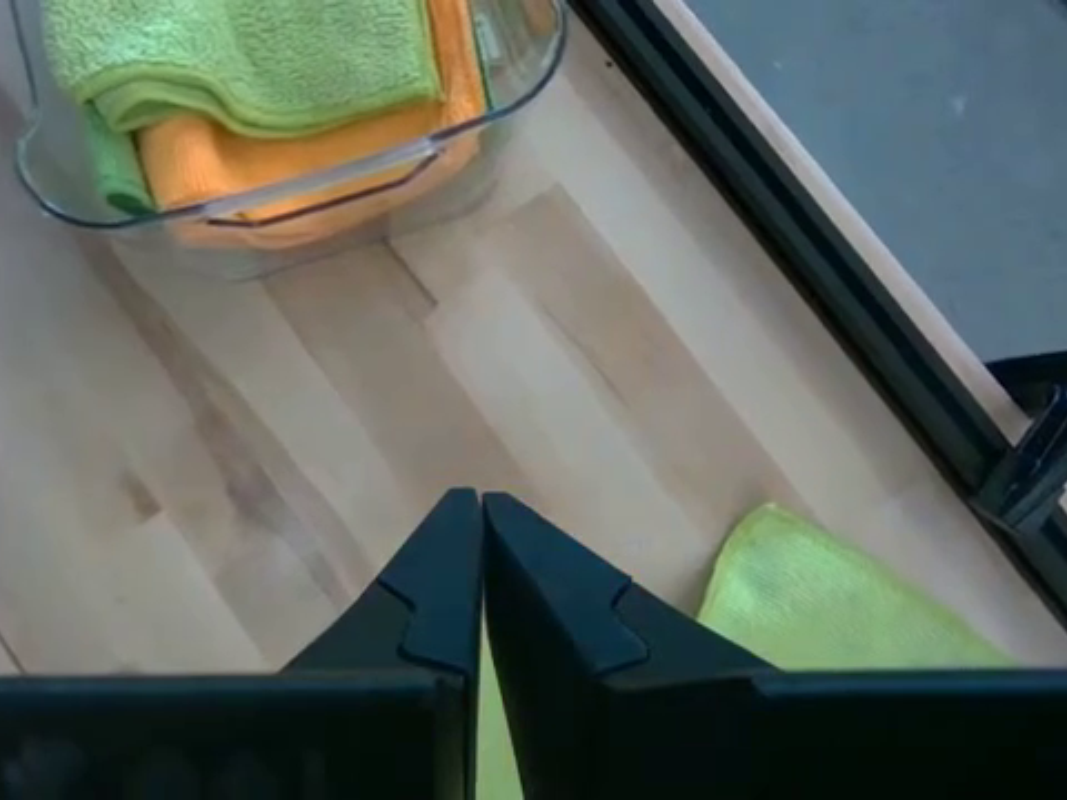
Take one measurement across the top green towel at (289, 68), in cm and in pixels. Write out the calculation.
Real span ~ 12.5 cm
Edge pixels: (52, 68), (436, 68)
Span in the image = 436 - 52 = 384 px
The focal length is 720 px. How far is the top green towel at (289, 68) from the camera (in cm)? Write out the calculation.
Depth = focal length * real span / span in the image = 720 * 12.5 / 384 = 23.4 cm
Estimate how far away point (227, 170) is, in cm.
25.2
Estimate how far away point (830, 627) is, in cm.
28.4
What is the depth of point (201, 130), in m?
0.247
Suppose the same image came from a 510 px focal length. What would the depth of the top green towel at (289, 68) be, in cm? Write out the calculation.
Depth = focal length * real span / span in the image = 510 * 12.5 / 384 = 16.6 cm
